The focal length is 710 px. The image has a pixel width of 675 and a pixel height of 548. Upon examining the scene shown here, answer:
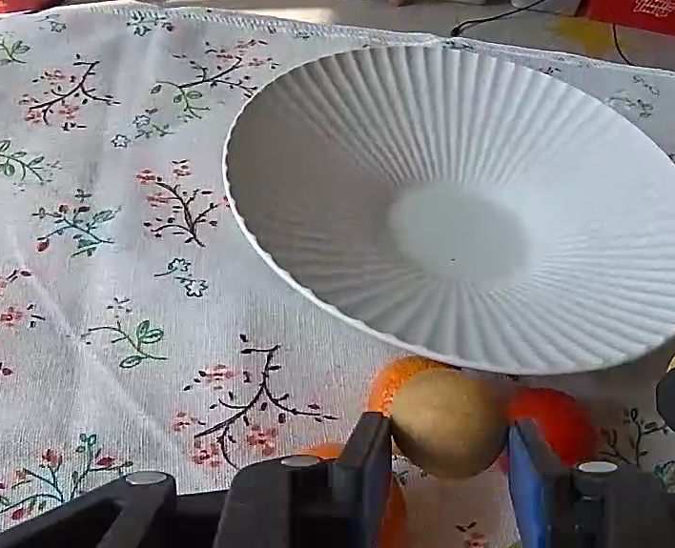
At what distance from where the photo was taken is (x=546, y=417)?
22.0 centimetres

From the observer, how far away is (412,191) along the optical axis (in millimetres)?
327

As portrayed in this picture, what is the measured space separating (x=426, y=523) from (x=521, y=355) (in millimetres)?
64

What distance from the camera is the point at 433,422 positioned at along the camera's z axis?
5.73 inches

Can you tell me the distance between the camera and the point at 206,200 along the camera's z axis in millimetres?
321

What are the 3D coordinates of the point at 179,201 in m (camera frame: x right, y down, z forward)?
(-0.072, -0.032, 0.317)

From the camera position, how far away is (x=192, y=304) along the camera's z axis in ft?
0.886

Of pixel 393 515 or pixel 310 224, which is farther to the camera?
pixel 310 224

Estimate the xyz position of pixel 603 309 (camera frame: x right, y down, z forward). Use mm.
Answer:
(101, 14, 258)

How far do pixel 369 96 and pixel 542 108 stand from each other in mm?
89

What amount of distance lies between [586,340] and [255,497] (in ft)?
0.573

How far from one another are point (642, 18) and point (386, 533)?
1345 millimetres

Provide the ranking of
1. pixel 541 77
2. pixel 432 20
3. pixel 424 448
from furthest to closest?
pixel 432 20
pixel 541 77
pixel 424 448

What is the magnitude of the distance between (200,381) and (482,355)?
0.099 m

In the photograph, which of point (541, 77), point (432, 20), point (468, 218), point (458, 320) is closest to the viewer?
point (458, 320)

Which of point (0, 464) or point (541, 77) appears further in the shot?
point (541, 77)

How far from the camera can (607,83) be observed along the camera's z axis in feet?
1.470

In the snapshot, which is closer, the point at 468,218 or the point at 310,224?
the point at 310,224

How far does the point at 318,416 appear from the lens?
24.5cm

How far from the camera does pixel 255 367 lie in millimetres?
253

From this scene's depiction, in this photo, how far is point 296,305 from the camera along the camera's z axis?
0.275 meters

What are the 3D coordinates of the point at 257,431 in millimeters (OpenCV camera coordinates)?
(-28, 53, 235)

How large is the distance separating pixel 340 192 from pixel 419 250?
0.042 m
